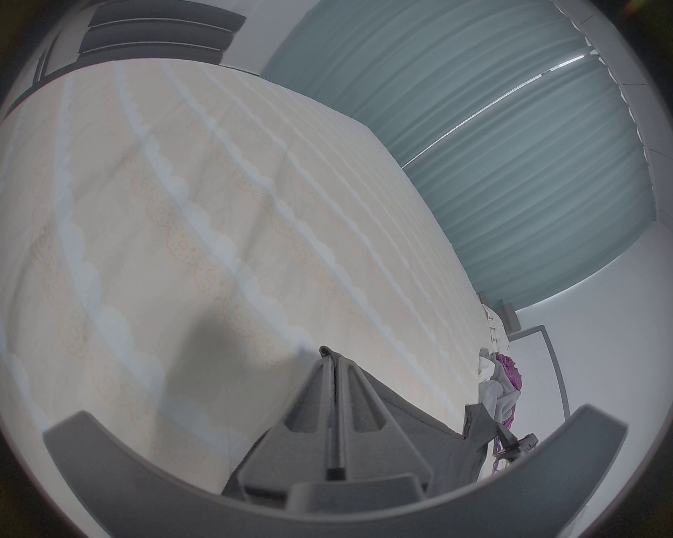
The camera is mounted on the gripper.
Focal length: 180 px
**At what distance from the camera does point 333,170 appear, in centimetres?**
I'd estimate 27.4 cm.

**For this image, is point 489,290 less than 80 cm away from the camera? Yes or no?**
no

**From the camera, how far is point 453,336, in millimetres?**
It's 359 mm away.

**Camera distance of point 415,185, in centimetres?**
122.7 cm.

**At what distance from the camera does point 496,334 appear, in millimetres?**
I'd say 948 mm.

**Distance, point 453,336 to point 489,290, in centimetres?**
Just about 155.4 cm.

